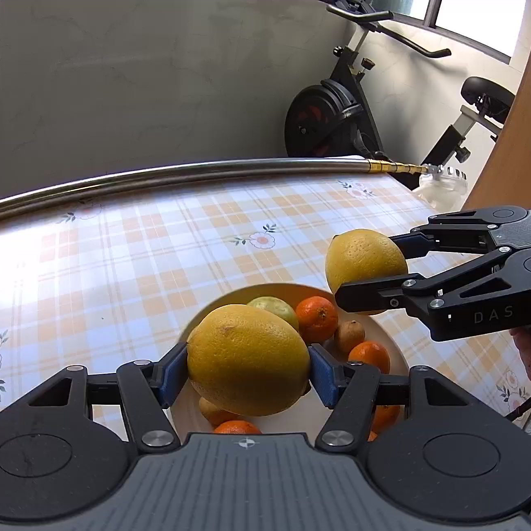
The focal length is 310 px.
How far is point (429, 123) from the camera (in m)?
1.007
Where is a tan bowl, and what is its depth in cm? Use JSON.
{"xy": [309, 413], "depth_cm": 21.6}
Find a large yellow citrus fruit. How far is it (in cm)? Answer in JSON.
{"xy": [247, 360], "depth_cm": 12.3}
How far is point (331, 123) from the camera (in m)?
1.123
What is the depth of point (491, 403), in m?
0.234
